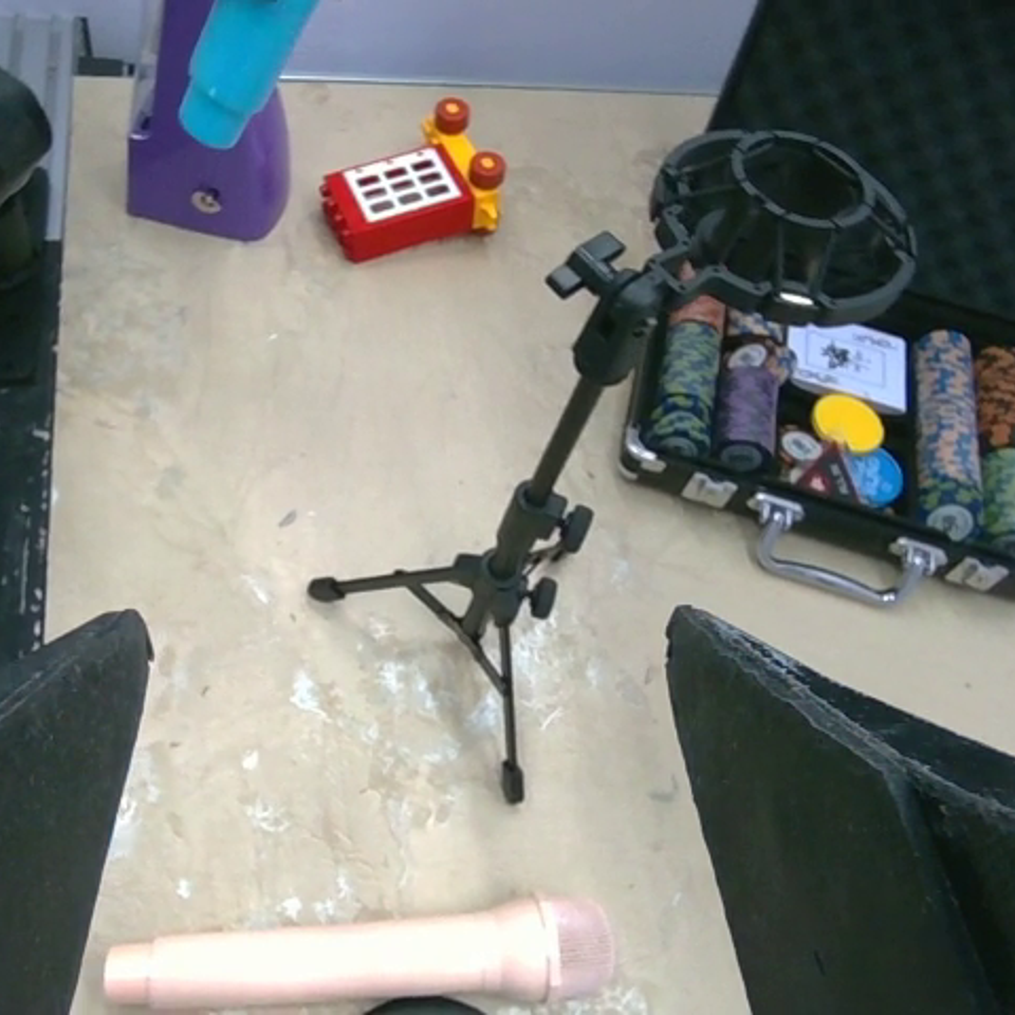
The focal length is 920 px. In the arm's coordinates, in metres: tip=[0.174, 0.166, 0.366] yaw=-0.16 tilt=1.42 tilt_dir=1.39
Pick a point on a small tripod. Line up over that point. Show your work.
Small tripod: pixel (491, 571)
Where the gripper would land: (305, 984)
Error right in the image ≈ 0.076 m
Error up in the image ≈ 0.175 m
Image right, in the arm's axes = (cos(yaw), sin(yaw)) = (cos(-0.16), sin(-0.16)) = (0.987, -0.159)
Image up, in the arm's axes = (-sin(yaw), cos(yaw)) = (0.159, 0.987)
Move = error right × image right + error up × image up = 0.076 × (0.987, -0.159) + 0.175 × (0.159, 0.987) = (0.103, 0.161) m
Target = tip + move = (0.174, 0.166) + (0.103, 0.161) = (0.277, 0.327) m
Length of the move = √(0.103² + 0.161²) = 0.191 m
Lined up already (within 0.02 m)? 0.191 ≥ 0.02, so no
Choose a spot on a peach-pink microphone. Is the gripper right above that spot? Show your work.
Peach-pink microphone: pixel (523, 950)
Where the gripper would land: (305, 984)
Error right in the image ≈ 0.098 m
Error up in the image ≈ 0.015 m
Image right, in the arm's axes = (cos(yaw), sin(yaw)) = (cos(-0.16), sin(-0.16)) = (0.987, -0.159)
Image up, in the arm's axes = (-sin(yaw), cos(yaw)) = (0.159, 0.987)
Move = error right × image right + error up × image up = 0.098 × (0.987, -0.159) + 0.015 × (0.159, 0.987) = (0.099, -0.001) m
Target = tip + move = (0.174, 0.166) + (0.099, -0.001) = (0.273, 0.165) m
Length of the move = √(0.099² + (-0.001)²) = 0.099 m
Lined up (within 0.02 m)? 0.099 ≥ 0.02, so no
